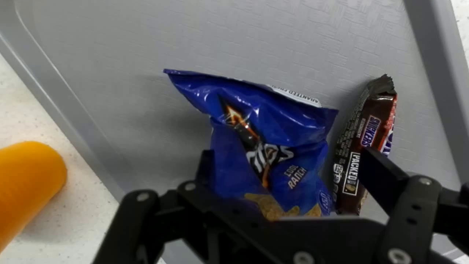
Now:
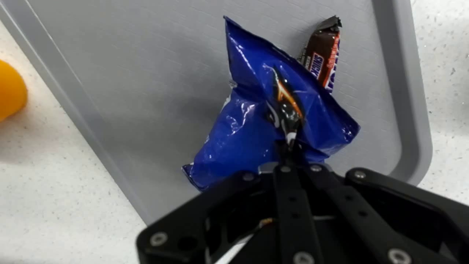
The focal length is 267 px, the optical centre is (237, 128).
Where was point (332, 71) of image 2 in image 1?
[391, 131]
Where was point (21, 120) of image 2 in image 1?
[60, 199]
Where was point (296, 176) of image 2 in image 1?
on the gripper
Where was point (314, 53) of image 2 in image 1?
[370, 116]
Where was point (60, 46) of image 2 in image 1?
[101, 125]
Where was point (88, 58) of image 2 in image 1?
[130, 134]
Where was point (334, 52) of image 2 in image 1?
[392, 114]
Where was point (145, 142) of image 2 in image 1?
hidden
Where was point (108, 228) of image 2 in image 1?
out of view
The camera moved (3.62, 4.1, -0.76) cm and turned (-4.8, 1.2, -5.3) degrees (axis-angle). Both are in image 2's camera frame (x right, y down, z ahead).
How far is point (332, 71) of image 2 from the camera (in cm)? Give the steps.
Match in image 1: (391, 131)
Lens distortion: small
Without the rotation = (391, 131) rotated by (4.8, -1.2, 5.3) degrees = (384, 123)
Shift in x = 384 - 332 = 52 px
Pixels from centre = 384 - 237 = 147 px
Depth = (focal length × move right - pixels from centre × move ahead) / shift = (267 × 3.62 - 147 × (-0.76)) / 52 = (966.54 - (-111.72)) / 52 = 1078.26 / 52 = 20.7 cm
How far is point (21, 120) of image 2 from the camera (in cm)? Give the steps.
Match in image 1: (60, 199)
Lens distortion: small
Without the rotation = (60, 199) rotated by (4.8, -1.2, 5.3) degrees = (50, 160)
Shift in y = 160 - 120 = 40 px
Pixels from centre = 160 - 128 = 32 px
Depth = (focal length × move down - pixels from centre × move ahead) / shift = (267 × 4.1 - 32 × (-0.76)) / 40 = (1094.7 - (-24.32)) / 40 = 1119.02 / 40 = 28.0 cm
